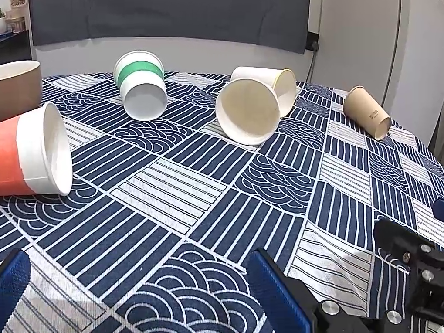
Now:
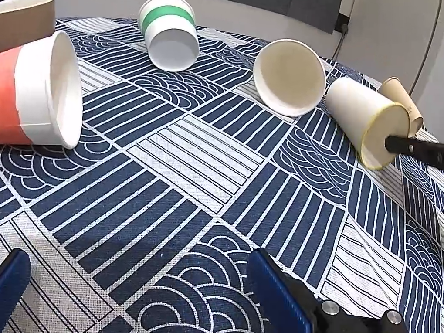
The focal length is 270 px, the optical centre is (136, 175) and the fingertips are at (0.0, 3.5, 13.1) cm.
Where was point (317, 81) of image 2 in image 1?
[272, 110]
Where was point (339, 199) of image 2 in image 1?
[298, 209]
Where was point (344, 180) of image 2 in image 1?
[305, 192]
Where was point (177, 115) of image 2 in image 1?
[151, 159]
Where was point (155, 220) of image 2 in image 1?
[135, 244]
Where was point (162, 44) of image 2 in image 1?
[135, 98]
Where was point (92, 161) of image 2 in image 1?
[83, 204]
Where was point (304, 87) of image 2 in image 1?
[262, 118]
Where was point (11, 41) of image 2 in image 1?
[6, 104]
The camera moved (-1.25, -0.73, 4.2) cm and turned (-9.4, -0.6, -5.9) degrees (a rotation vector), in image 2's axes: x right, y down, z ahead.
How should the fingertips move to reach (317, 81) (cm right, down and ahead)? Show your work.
In image 1: (272, 110)
Lens distortion: too large to triangulate
Depth by eye ≈ 19.9 cm
Right of the camera ≈ 17.0 cm
Down from the camera ≈ -8.8 cm
From the fingertips = (right, down, depth) - fingertips = (17.0, -8.8, 19.9) - (0.0, 3.5, 13.1) = (17.0, -12.3, 6.8) cm
Would closing now pinch that exact spot? no
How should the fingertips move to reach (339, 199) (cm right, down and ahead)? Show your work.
In image 1: (298, 209)
Lens distortion: too large to triangulate
Depth by eye ≈ 16.0 cm
Right of the camera ≈ 15.3 cm
Down from the camera ≈ 1.8 cm
From the fingertips = (right, down, depth) - fingertips = (15.3, 1.8, 16.0) - (0.0, 3.5, 13.1) = (15.3, -1.7, 2.9) cm
Would closing now pinch that exact spot? no
